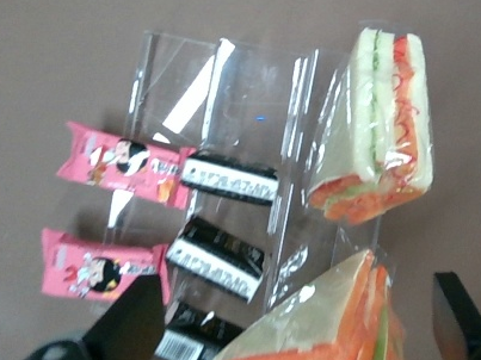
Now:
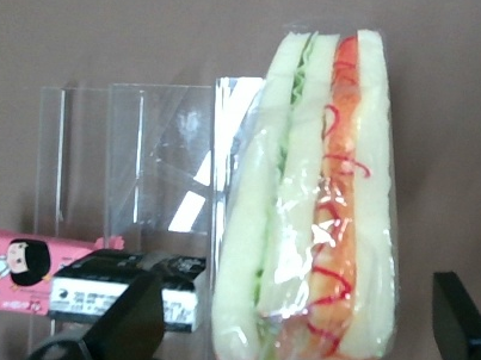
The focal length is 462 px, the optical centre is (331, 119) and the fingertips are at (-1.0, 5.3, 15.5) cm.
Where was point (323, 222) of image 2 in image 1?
[400, 130]
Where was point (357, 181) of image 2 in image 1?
[413, 114]
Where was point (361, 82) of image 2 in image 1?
[411, 64]
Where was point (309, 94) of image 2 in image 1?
[383, 66]
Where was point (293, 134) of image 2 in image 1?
[377, 86]
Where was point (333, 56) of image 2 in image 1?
[392, 46]
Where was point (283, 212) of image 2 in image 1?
[380, 123]
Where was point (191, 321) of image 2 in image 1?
[272, 198]
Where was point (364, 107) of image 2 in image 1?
[415, 78]
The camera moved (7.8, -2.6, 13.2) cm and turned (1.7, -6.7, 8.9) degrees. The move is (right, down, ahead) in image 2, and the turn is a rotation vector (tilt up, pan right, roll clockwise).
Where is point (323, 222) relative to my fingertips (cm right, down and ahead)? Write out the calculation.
Match in image 1: (400, 130)
Lens distortion: small
Corrected for the turn = (400, 130) rotated by (-1.7, 6.7, -8.9) degrees = (458, 129)
Parallax in x = 458 - 323 = 135 px
Pixels from centre = 458 - 331 = 127 px
Depth = (focal length * move right - pixels from centre * move ahead) / parallax = (462 * 7.8 - 127 * 13.2) / 135 = (3603.6 - 1676.4) / 135 = 1927.2 / 135 = 14.3 cm
Right of the camera = (x - centre x) * depth / focal length = (323 - 331) * 14.3 / 462 = -0.2 cm
Down from the camera = (y - centre y) * depth / focal length = (222 - 119) * 14.3 / 462 = 3.2 cm
Offset = (right, down, depth) - fingertips = (-0.2, 3.2, 14.3) - (-1.0, 5.3, 15.5) = (0.8, -2.1, -1.2) cm
Would closing now pinch that exact spot? no
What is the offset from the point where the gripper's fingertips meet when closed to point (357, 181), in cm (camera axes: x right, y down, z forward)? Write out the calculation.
Match in image 1: (413, 114)
Lens distortion: small
Corrected for the turn = (413, 114) rotated by (-1.7, 6.7, -8.9) degrees = (469, 110)
Parallax in x = 469 - 357 = 112 px
Pixels from centre = 469 - 331 = 138 px
Depth = (focal length * move right - pixels from centre * move ahead) / parallax = (462 * 7.8 - 138 * 13.2) / 112 = (3603.6 - 1821.6) / 112 = 1782 / 112 = 15.9 cm
Right of the camera = (x - centre x) * depth / focal length = (357 - 331) * 15.9 / 462 = 0.9 cm
Down from the camera = (y - centre y) * depth / focal length = (181 - 119) * 15.9 / 462 = 2.1 cm
Offset = (right, down, depth) - fingertips = (0.9, 2.1, 15.9) - (-1.0, 5.3, 15.5) = (1.9, -3.2, 0.4) cm
Would closing now pinch that exact spot? no
